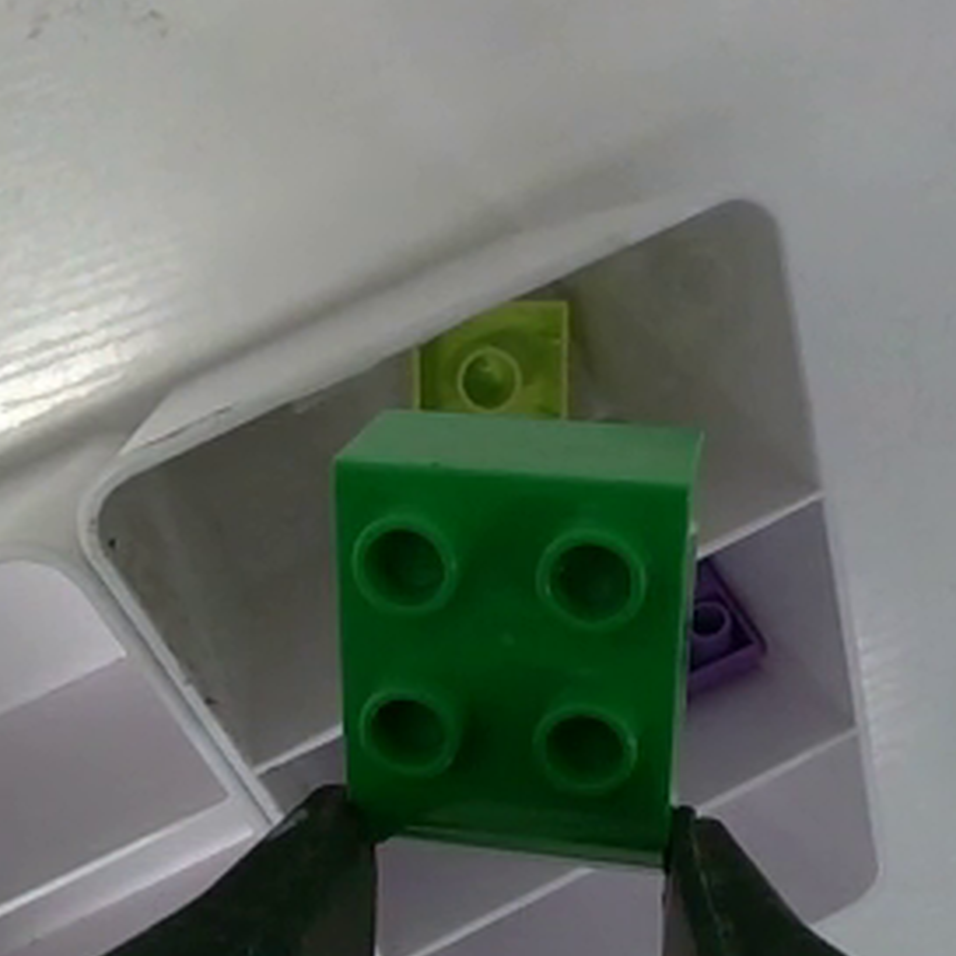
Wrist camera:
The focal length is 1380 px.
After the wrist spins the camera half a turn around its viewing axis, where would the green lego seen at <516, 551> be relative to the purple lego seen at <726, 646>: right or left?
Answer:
Right.
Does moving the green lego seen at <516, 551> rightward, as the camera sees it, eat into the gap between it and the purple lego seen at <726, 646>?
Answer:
Yes.
